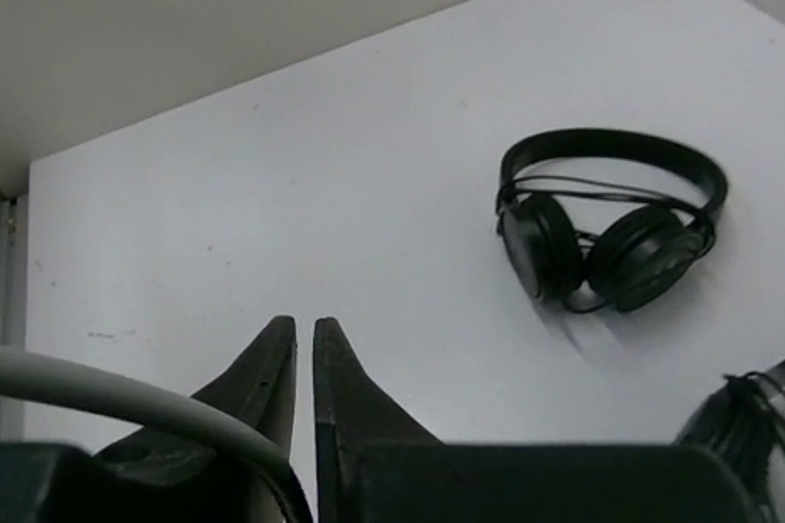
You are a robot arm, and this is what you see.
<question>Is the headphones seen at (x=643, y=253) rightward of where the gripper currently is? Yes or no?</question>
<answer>Yes</answer>
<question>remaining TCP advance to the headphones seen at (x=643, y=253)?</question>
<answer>Looking down the gripper's axis, the fingertips are behind the headphones seen at (x=643, y=253) by 6.5 inches.</answer>
